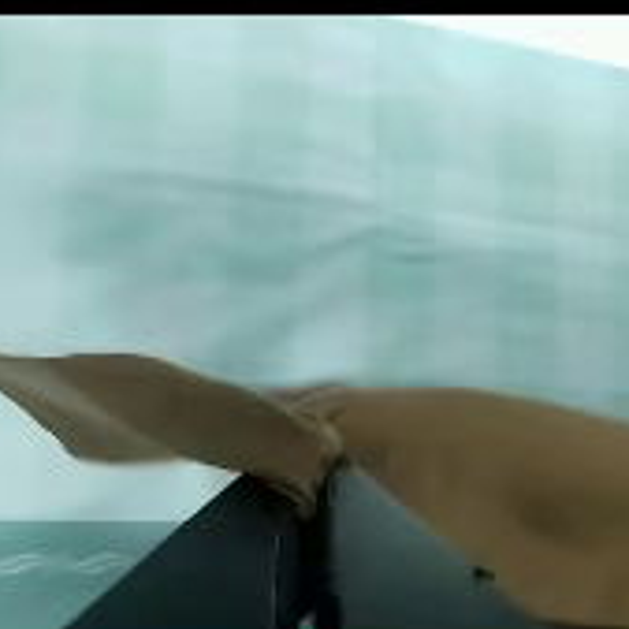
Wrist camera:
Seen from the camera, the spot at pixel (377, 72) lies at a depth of 491 millimetres.
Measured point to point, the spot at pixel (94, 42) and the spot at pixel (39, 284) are 124 millimetres apart.
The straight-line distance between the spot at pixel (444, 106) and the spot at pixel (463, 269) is 93 millimetres.
